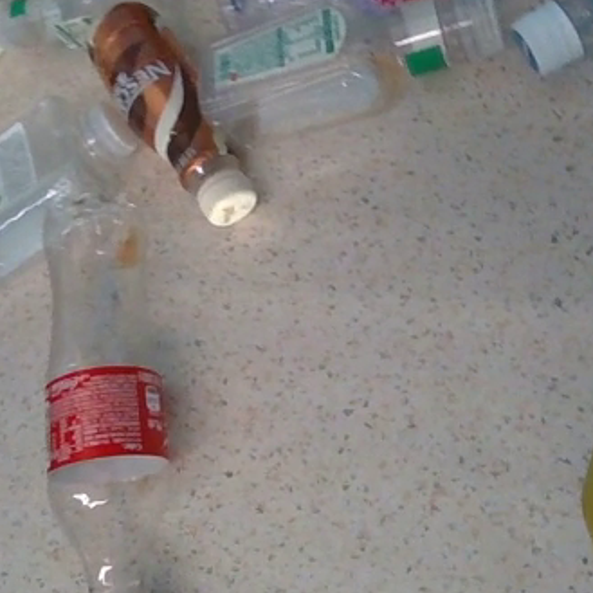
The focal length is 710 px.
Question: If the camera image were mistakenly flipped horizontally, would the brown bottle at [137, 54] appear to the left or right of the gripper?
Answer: right

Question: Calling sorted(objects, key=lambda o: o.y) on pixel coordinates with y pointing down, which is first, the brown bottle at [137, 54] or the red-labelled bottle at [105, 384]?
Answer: the brown bottle

